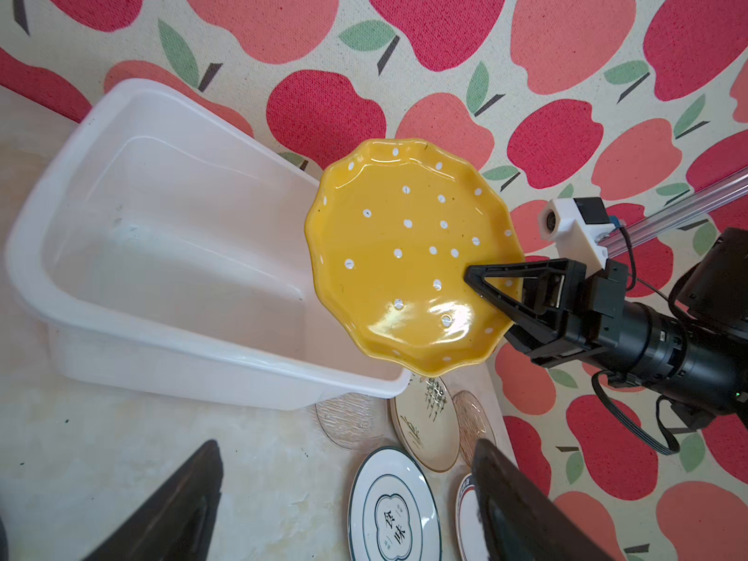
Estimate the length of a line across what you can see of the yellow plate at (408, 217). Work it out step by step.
True span ≈ 19.1 cm
Edge pixels: (377, 357), (451, 155)
Span in pixels = √((451 − 377)² + (357 − 155)²) = 215 px
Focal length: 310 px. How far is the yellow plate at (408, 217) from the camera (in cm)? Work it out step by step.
Distance from the camera = focal length × true span / span in pixels = 310 × 19.1 / 215 = 27.5 cm
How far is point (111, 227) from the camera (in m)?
0.372
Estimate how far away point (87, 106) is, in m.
0.402
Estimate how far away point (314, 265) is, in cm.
24.0
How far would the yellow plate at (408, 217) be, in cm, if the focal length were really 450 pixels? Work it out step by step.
Distance from the camera = focal length × true span / span in pixels = 450 × 19.1 / 215 = 40.0 cm
